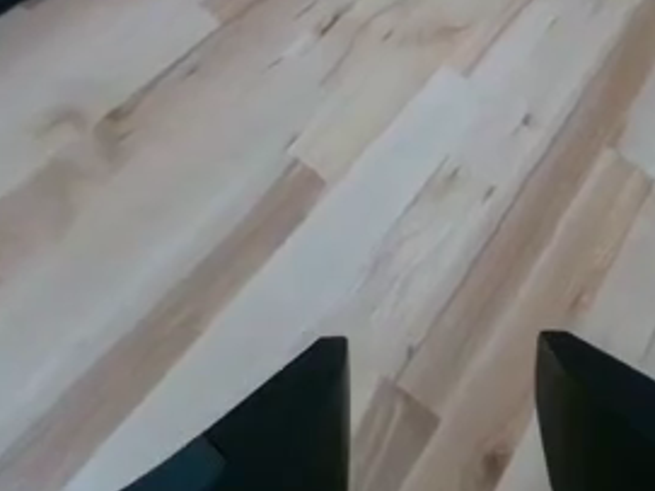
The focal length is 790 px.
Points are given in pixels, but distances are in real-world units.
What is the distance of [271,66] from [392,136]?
93 millimetres

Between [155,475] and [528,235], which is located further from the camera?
[528,235]

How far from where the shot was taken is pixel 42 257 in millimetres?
420

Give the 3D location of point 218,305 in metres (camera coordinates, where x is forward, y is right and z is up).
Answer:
(0.430, -0.058, -0.033)

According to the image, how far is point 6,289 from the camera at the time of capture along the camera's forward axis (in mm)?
406

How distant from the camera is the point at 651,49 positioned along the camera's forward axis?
638 millimetres

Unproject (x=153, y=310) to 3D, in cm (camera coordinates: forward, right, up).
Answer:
(42.0, -9.1, -3.4)

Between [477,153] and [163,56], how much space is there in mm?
217

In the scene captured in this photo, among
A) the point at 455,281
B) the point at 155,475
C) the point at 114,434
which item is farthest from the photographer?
the point at 455,281

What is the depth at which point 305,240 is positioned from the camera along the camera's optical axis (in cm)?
46.5

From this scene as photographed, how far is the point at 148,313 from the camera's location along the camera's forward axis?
41.9 cm

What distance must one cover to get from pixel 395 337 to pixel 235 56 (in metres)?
0.22

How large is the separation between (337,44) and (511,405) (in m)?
0.27

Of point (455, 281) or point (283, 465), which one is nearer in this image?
point (283, 465)

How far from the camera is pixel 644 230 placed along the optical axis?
1.758ft

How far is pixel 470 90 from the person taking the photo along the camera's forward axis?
560 millimetres

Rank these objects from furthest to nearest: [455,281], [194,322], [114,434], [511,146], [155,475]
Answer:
[511,146] → [455,281] → [194,322] → [114,434] → [155,475]

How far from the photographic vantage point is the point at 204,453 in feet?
0.23

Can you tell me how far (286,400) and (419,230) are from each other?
16.17 inches

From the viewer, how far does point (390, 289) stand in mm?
462

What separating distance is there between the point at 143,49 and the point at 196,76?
0.124 ft

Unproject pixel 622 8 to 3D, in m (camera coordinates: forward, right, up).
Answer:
(0.654, 0.253, 0.203)

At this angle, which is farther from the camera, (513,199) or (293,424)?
(513,199)
